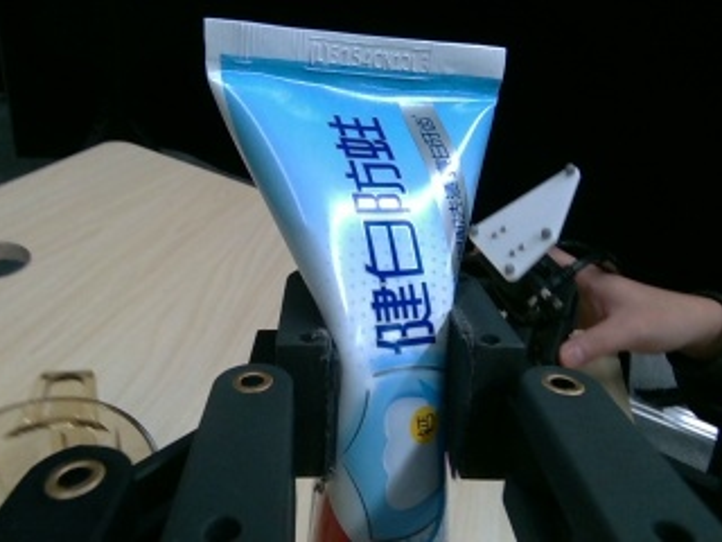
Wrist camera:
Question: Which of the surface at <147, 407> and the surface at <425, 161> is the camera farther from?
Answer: the surface at <147, 407>

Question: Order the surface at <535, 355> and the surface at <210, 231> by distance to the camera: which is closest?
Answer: the surface at <535, 355>

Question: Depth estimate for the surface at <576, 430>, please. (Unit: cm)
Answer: about 6.3 cm

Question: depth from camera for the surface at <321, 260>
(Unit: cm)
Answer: about 8.3 cm

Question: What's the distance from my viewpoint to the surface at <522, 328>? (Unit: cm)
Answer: about 35.3 cm

